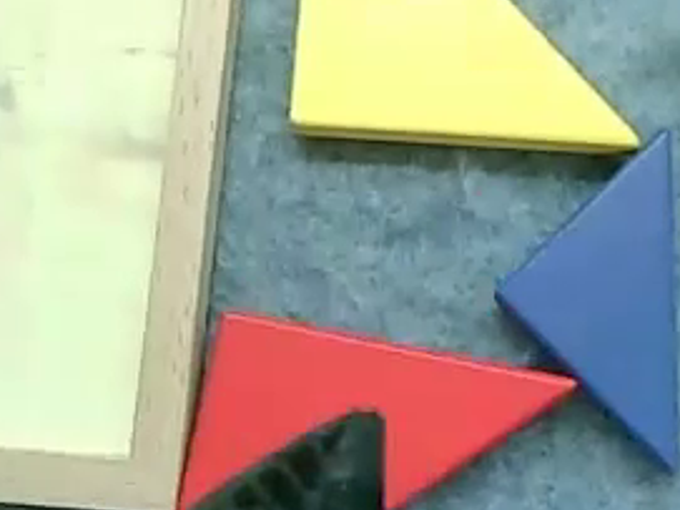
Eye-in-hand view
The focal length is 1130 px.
Between the spot at pixel (623, 104) and the spot at pixel (307, 458), the one closer to the camera is the spot at pixel (307, 458).
Looking through the camera, the dark blue triangle at pixel (608, 292) is about 21 centimetres away.
Seen from the camera, the spot at pixel (247, 385) lies at a depth of 22 centimetres.
The spot at pixel (656, 285) has a depth from the camera of 21 centimetres.
Relative to the camera, the spot at pixel (636, 179) sits at a depth of 22 centimetres.
